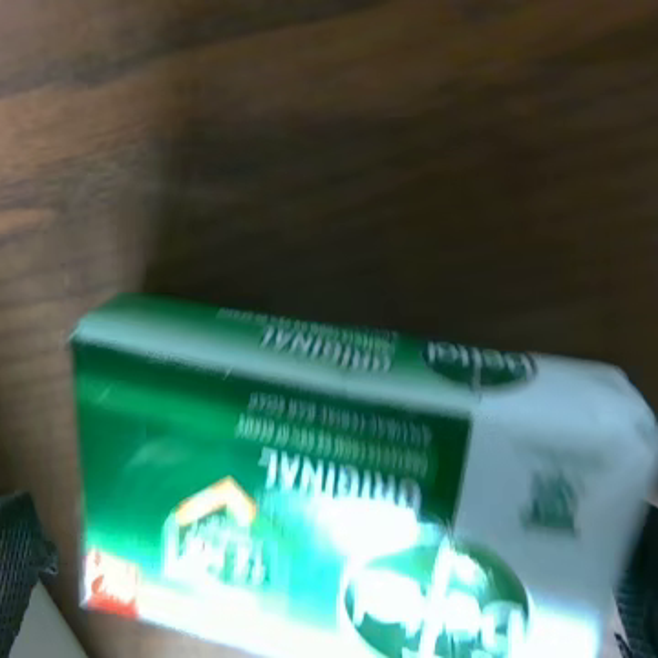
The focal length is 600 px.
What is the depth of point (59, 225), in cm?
11.4
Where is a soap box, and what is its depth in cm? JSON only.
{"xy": [368, 487], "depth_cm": 7.7}
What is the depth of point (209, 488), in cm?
8.3
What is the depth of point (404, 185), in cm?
9.7
